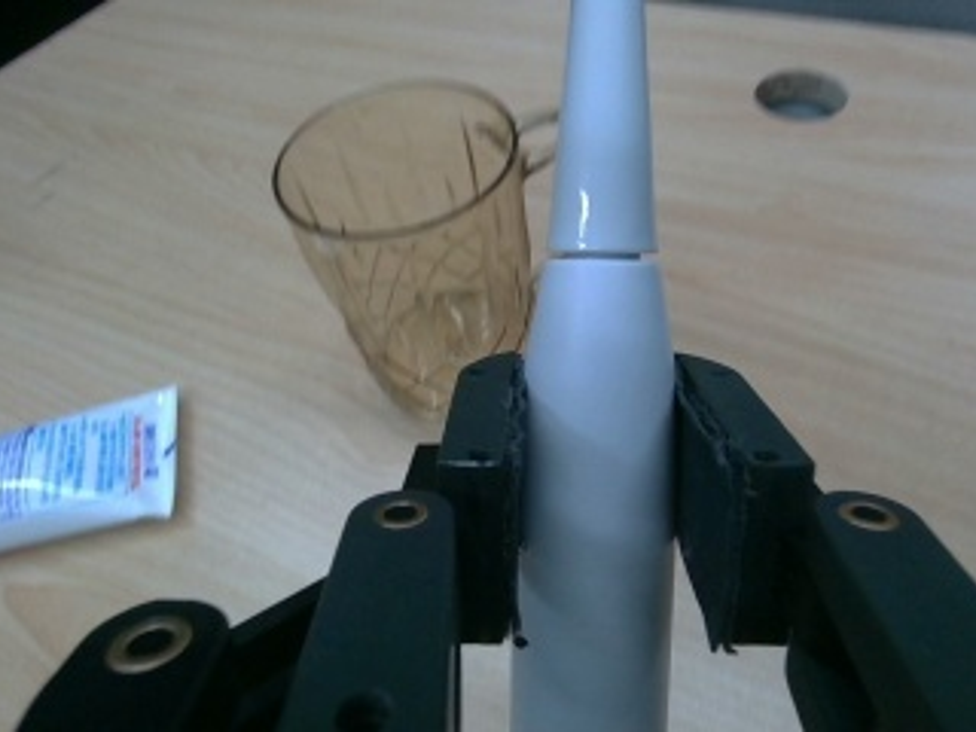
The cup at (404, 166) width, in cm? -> Approximately 7.9 cm.
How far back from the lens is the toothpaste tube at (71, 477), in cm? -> It's 24.1 cm away.
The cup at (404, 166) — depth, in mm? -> It's roughly 241 mm from the lens.
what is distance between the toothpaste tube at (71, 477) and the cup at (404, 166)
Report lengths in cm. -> It's about 16.7 cm.
